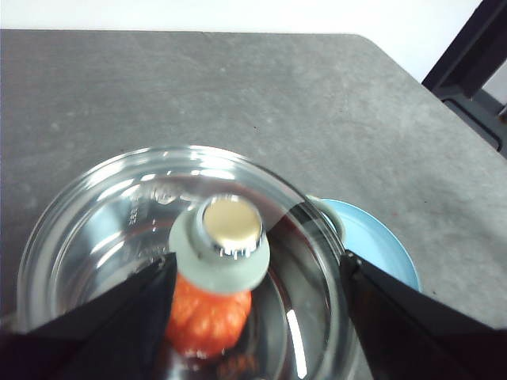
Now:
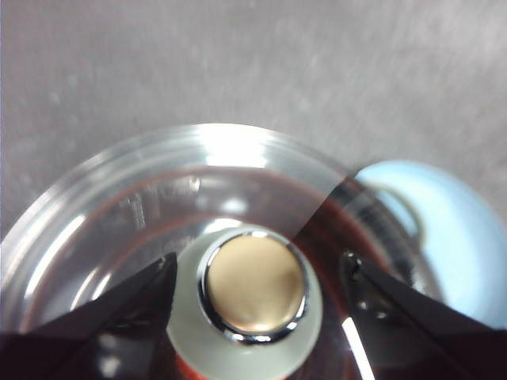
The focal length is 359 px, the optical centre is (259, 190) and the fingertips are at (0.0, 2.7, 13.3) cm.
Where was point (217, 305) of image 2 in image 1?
[210, 232]
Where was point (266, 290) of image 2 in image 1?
[238, 225]
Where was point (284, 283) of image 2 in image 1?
[248, 222]
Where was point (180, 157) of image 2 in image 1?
[171, 167]
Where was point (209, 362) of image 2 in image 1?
[202, 275]
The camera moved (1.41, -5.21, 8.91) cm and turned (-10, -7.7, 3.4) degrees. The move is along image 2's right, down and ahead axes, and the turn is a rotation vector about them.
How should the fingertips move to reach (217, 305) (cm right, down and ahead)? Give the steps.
In image 1: (210, 232)
Lens distortion: small
Without the rotation = (210, 232) rotated by (10, 7.7, -3.4) degrees = (259, 170)
Parallax in y = 170 − 305 = -135 px
Pixels from centre = 170 − 190 = -20 px
Depth = (focal length × move down − pixels from centre × move ahead) / parallax = (359 × (-5.21) − (-20) × 8.91) / (-135) = (-1870.39 − (-178.2)) / (-135) = -1692.19 / (-135) = 12.5 cm
Right of the camera = (x − centre x) × depth / focal length = (217 − 259) × 12.5 / 359 = -1.5 cm
Down from the camera = (y − centre y) × depth / focal length = (305 − 190) × 12.5 / 359 = 4.0 cm
From the fingertips = (right, down, depth) − fingertips = (-1.5, 4.0, 12.5) − (0.0, 2.7, 13.3) = (-1.5, 1.3, -0.8) cm
Is that point where the fingertips would close? yes
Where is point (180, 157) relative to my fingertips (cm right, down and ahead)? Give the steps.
In image 1: (171, 167)
Lens distortion: small
Without the rotation = (171, 167) rotated by (10, 7.7, -3.4) degrees = (216, 108)
Parallax in y = 108 − 157 = -49 px
Pixels from centre = 108 − 190 = -82 px
Depth = (focal length × move down − pixels from centre × move ahead) / parallax = (359 × (-5.21) − (-82) × 8.91) / (-49) = (-1870.39 − (-730.62)) / (-49) = -1139.77 / (-49) = 23.3 cm
Right of the camera = (x − centre x) × depth / focal length = (180 − 259) × 23.3 / 359 = -5.1 cm
Down from the camera = (y − centre y) × depth / focal length = (157 − 190) × 23.3 / 359 = -2.1 cm
From the fingertips = (right, down, depth) − fingertips = (-5.1, -2.1, 23.3) − (0.0, 2.7, 13.3) = (-5.1, -4.8, 10.0) cm
Is that point where the fingertips would close? no
